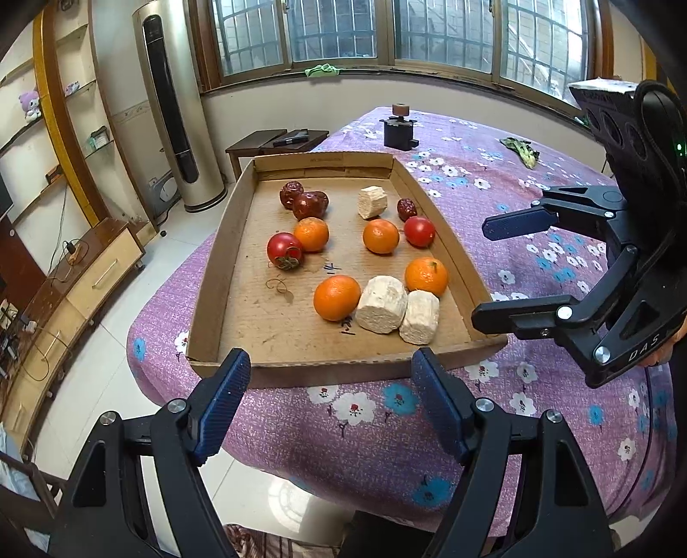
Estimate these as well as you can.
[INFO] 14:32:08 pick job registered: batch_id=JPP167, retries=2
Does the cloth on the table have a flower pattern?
Yes, the tablecloth has a flower pattern.
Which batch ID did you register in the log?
JPP167
In three-dimensional space, how far apart are the purple floral cloth at (493, 171) and the spot at (275, 142)? Report lengths in metres. Answer in JSON.
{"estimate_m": 1.23}
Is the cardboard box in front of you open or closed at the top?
The cardboard box is open at the top.
How far does the tall silver tower air conditioner at (171, 107) lie from the point of view of this shot? Report lengths in metres. Answer in JSON.
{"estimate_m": 1.21}
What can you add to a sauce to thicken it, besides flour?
Cornstarch mixed with cold water
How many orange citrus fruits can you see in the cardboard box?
There are four orange citrus fruits in the box.
